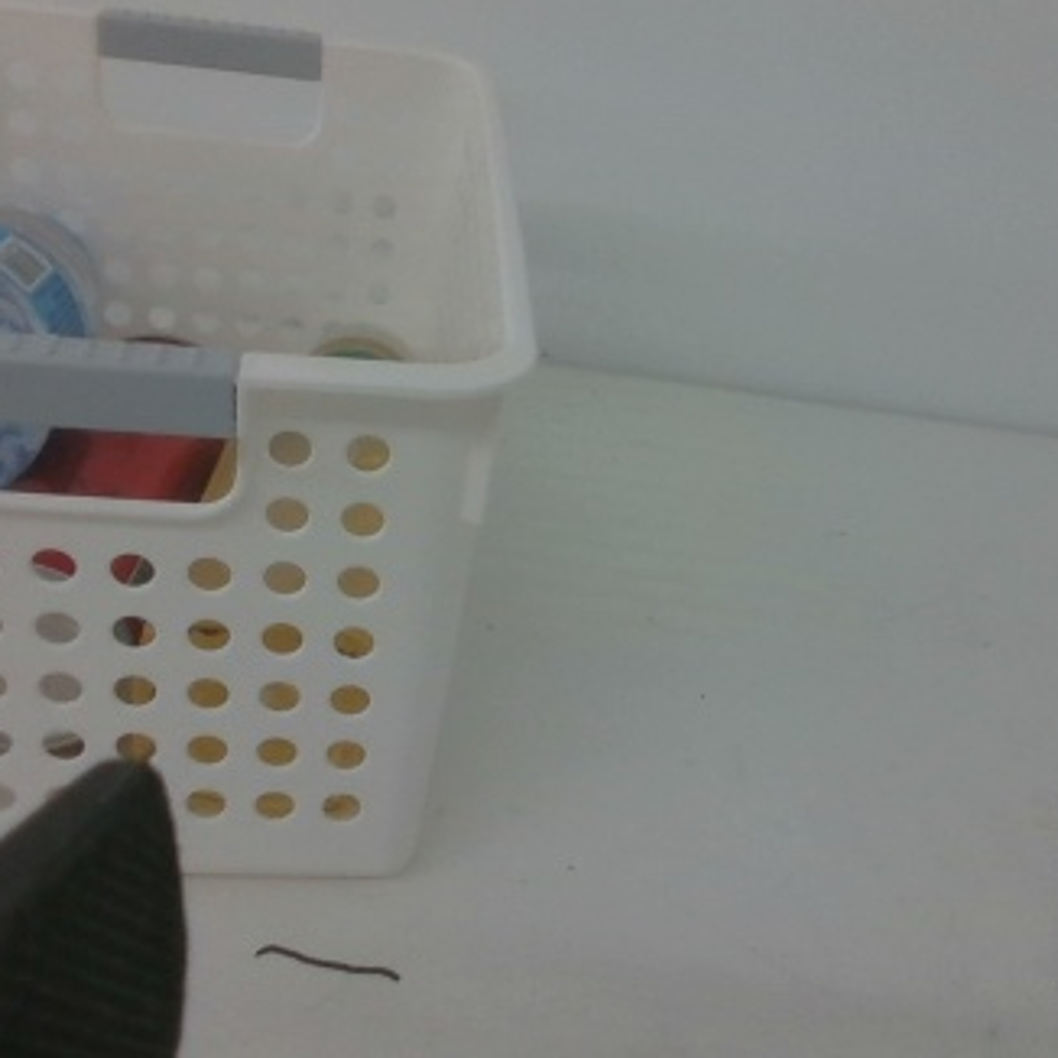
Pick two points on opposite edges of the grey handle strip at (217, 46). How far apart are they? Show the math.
Actual span ≈ 7.2 cm
Edges: (97, 33), (319, 58)
Apparent span = √((319 − 97)² + (58 − 33)²) = 223 px
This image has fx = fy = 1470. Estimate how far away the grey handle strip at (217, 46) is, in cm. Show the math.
Depth = focal length × actual span ÷ apparent span = 1470 × 7.2 ÷ 223 = 47.5 cm
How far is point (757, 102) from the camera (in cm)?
58.5
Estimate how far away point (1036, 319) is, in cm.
62.0
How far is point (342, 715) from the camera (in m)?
0.32
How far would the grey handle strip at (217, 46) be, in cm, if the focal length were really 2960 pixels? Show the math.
Depth = focal length × actual span ÷ apparent span = 2960 × 7.2 ÷ 223 = 95.6 cm
